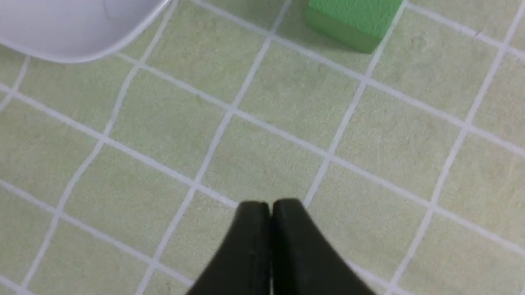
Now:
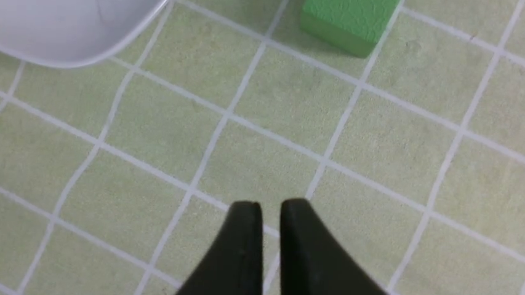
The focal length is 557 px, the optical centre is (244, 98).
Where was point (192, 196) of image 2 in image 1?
[197, 191]
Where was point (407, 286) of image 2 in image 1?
[410, 280]
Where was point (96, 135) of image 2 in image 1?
[101, 130]
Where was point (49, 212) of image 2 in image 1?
[53, 207]
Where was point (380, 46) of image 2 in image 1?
[385, 42]
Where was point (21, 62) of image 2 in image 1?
[26, 57]
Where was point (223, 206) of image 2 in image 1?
[228, 202]
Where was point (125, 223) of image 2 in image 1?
[130, 218]
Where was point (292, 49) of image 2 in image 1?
[297, 45]
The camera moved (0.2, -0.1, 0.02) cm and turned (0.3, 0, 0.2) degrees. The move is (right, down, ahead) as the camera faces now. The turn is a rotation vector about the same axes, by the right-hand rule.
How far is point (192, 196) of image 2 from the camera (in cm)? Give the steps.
Match in image 1: (197, 191)
Lens distortion: small
Without the rotation = (197, 191) rotated by (-0.3, 0, -0.2) degrees = (197, 194)
Parallax in x = 197 - 192 = 5 px, too small to triangulate
Depth by eye ≈ 25.5 cm
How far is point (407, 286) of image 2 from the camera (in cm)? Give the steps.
Match in image 1: (410, 280)
Lens distortion: small
Without the rotation = (410, 280) rotated by (-0.3, 0, -0.2) degrees = (411, 283)
Parallax in x = 411 - 407 = 4 px, too small to triangulate
Depth by eye ≈ 24.5 cm
